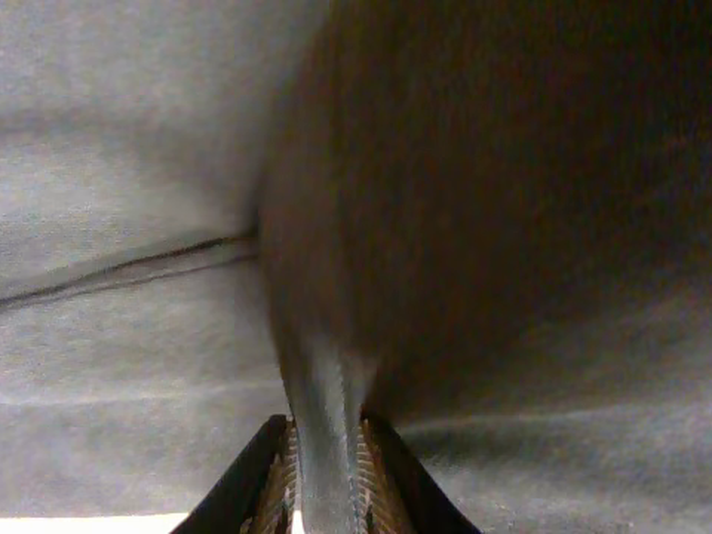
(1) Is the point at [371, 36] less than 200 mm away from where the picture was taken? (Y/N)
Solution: Y
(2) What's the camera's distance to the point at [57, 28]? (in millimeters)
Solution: About 96 mm
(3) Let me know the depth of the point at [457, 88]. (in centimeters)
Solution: About 9.5 cm
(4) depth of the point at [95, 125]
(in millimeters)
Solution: About 105 mm
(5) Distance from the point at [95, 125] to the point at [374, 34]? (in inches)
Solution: About 2.6 in
